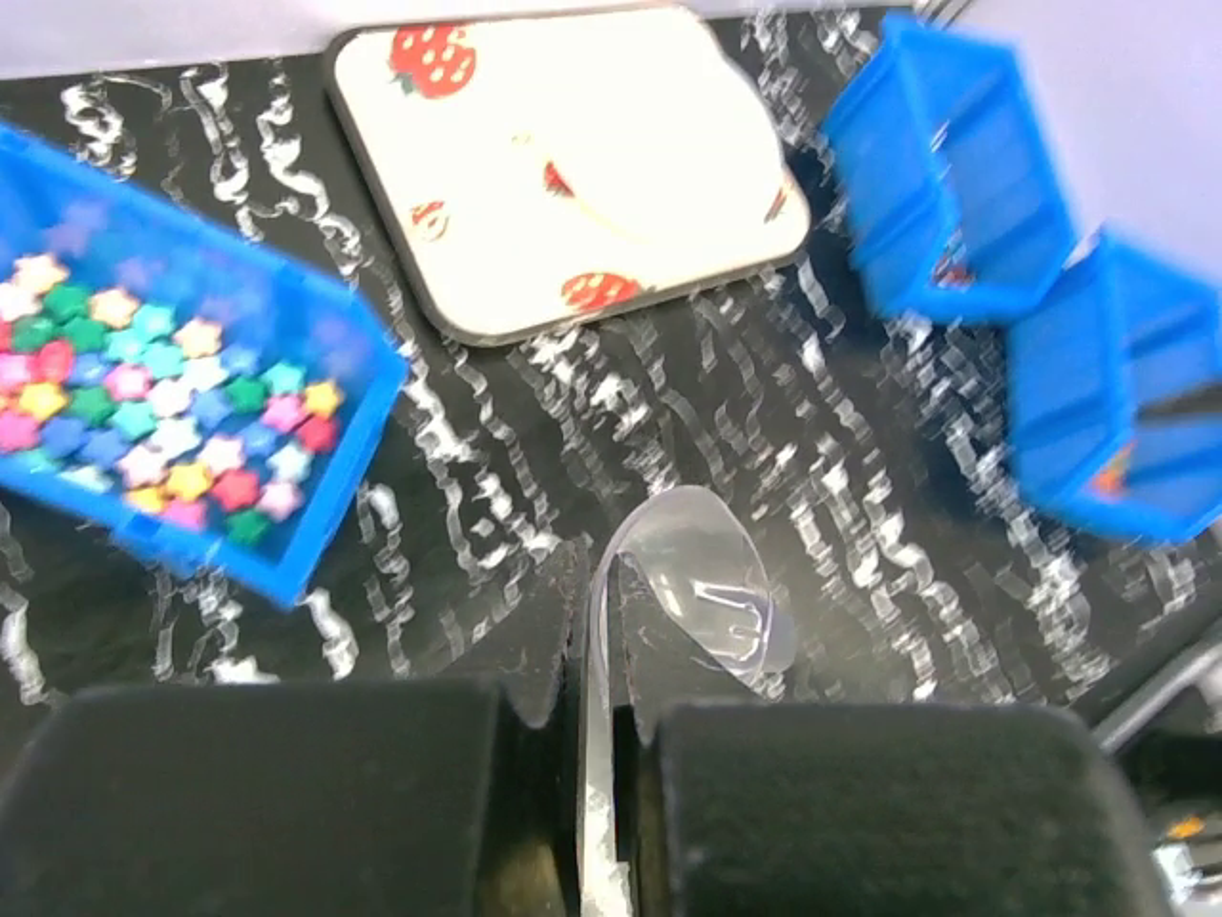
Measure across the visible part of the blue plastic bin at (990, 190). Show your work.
Actual size ≈ 17.6 cm
Edges: (848, 202), (1040, 136)
Size in the image = √((1040 - 848)² + (202 - 136)²) = 203 px
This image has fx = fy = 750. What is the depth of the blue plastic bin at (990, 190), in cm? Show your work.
Depth = focal length · actual size / size in the image = 750 · 17.6 / 203 = 65.0 cm
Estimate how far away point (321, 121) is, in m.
0.53
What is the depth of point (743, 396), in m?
0.60
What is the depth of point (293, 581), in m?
0.39
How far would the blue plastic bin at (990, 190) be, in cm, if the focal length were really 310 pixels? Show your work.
Depth = focal length · actual size / size in the image = 310 · 17.6 / 203 = 26.9 cm
